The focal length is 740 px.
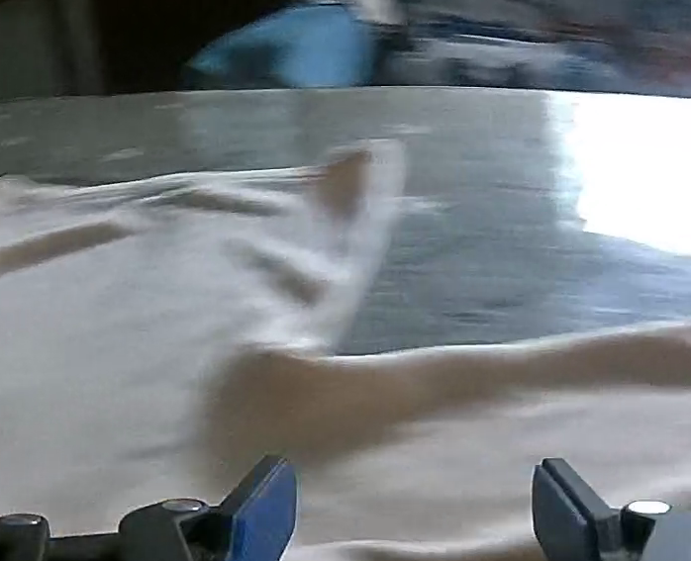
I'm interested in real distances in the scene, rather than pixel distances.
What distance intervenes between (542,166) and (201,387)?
253mm

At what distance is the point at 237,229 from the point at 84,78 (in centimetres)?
249.4

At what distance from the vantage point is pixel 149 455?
9.05 inches

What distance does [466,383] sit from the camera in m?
0.241

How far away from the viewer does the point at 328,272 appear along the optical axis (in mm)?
321

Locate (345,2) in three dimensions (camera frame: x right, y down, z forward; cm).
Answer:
(-0.8, -67.0, 168.6)

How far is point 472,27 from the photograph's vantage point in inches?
67.41

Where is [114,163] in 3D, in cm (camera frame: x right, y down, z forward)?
(-16.7, -8.4, 50.8)

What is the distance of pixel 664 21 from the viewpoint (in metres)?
1.549

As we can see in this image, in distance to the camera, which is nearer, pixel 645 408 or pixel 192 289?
pixel 645 408

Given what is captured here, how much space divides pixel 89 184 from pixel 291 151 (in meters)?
0.140

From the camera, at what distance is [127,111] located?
0.633 metres

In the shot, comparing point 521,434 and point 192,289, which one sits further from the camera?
point 192,289

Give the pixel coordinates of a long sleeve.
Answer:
[569, 403]

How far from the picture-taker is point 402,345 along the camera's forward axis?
28.0 cm

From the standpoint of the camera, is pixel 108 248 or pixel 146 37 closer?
pixel 108 248

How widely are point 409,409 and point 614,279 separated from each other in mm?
126

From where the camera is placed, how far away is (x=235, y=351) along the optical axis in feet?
0.892
